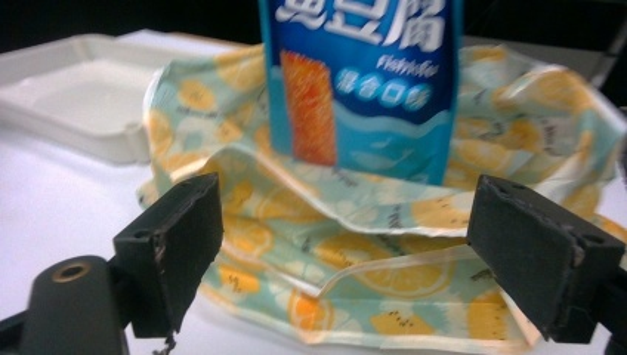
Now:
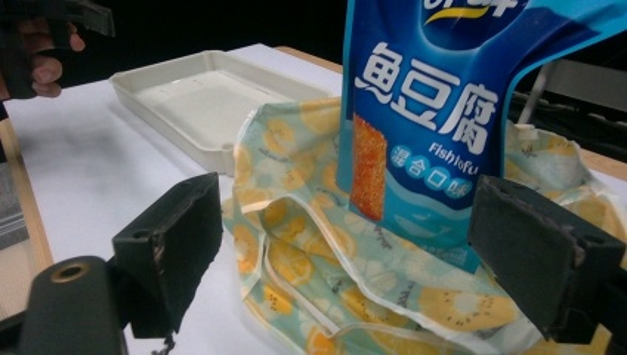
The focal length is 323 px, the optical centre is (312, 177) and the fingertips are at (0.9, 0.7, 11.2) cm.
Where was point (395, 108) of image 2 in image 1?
[331, 29]
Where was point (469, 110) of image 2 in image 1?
[415, 8]
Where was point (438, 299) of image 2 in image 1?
[433, 208]
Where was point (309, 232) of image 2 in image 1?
[259, 195]
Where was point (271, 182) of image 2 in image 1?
[202, 140]
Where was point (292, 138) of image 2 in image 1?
[212, 99]
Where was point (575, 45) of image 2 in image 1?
out of view
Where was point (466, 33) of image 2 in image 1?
out of view
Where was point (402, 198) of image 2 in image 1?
[357, 129]
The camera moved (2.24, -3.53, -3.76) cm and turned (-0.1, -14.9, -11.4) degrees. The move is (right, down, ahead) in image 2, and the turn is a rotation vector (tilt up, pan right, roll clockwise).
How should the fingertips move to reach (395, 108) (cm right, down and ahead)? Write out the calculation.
Match in image 1: (331, 29)
Lens distortion: small
Corrected for the turn = (331, 29) rotated by (0.1, 14.9, 11.4) degrees = (450, 35)
Disparity in y = 35 - 108 = -73 px
Pixels from centre = 35 - 177 = -142 px
Depth = (focal length * move down - pixels from centre * move ahead) / disparity = (323 * (-3.53) - (-142) * (-3.76)) / (-73) = (-1140.19 - 533.92) / (-73) = -1674.11 / (-73) = 22.9 cm
Right of the camera = (x - centre x) * depth / focal length = (395 - 312) * 22.9 / 323 = 5.9 cm
Down from the camera = (y - centre y) * depth / focal length = (108 - 177) * 22.9 / 323 = -4.9 cm
From the fingertips = (right, down, depth) - fingertips = (5.9, -4.9, 22.9) - (0.9, 0.7, 11.2) = (5.0, -5.6, 11.7) cm
Between the fingers? no
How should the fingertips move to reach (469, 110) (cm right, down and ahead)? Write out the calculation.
Match in image 1: (415, 8)
Lens distortion: small
Corrected for the turn = (415, 8) rotated by (0.1, 14.9, 11.4) degrees = (557, 19)
Disparity in y = 19 - 110 = -91 px
Pixels from centre = 19 - 177 = -158 px
Depth = (focal length * move down - pixels from centre * move ahead) / disparity = (323 * (-3.53) - (-158) * (-3.76)) / (-91) = (-1140.19 - 594.08) / (-91) = -1734.27 / (-91) = 19.1 cm
Right of the camera = (x - centre x) * depth / focal length = (469 - 312) * 19.1 / 323 = 9.3 cm
Down from the camera = (y - centre y) * depth / focal length = (110 - 177) * 19.1 / 323 = -4.0 cm
From the fingertips = (right, down, depth) - fingertips = (9.3, -4.0, 19.1) - (0.9, 0.7, 11.2) = (8.4, -4.7, 7.9) cm
Between the fingers? no
